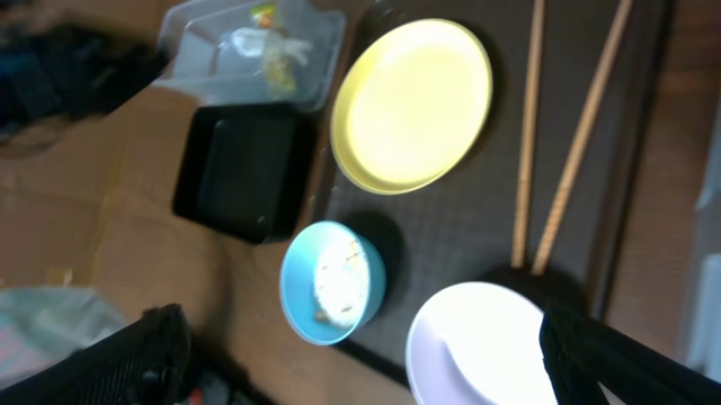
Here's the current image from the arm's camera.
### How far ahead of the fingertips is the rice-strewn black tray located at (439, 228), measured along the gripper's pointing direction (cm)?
23.3

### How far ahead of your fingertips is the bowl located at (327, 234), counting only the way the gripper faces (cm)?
27.0

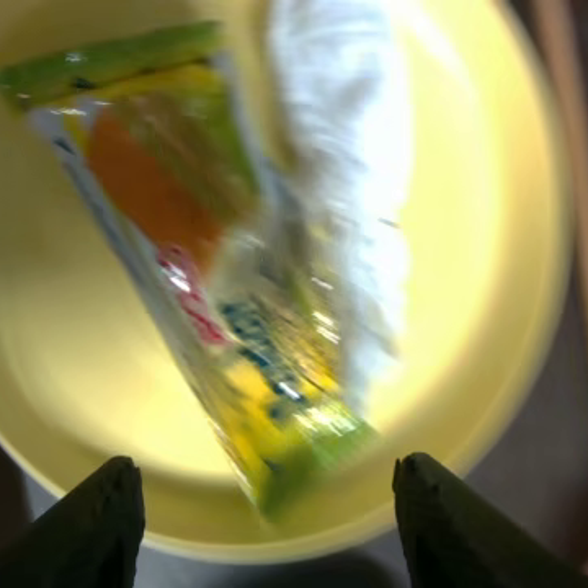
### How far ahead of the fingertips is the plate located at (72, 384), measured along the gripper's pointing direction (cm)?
4.5

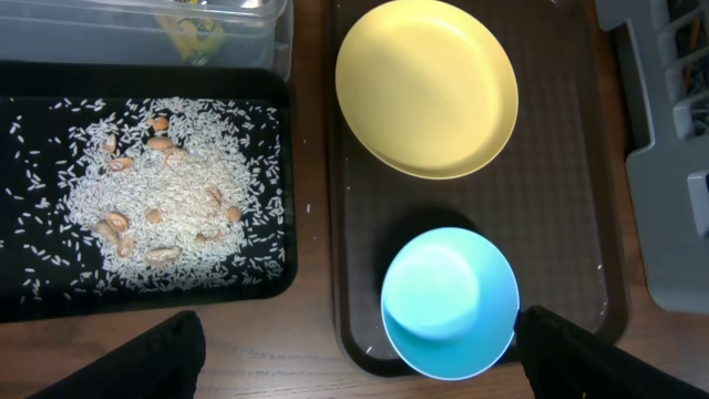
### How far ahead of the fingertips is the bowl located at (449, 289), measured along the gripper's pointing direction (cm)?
18.7

